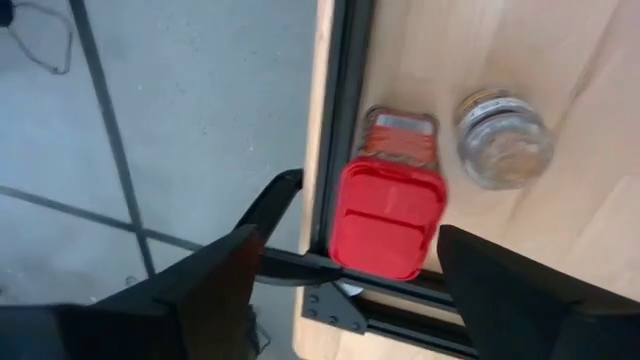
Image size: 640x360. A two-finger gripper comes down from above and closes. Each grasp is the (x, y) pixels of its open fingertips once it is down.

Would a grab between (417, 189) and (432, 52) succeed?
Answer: No

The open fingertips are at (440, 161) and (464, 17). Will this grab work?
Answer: No

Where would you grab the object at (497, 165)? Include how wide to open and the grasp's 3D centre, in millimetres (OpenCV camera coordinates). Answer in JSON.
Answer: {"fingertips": [[484, 196], [523, 53]], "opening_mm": 77, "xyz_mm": [92, -25, 165]}

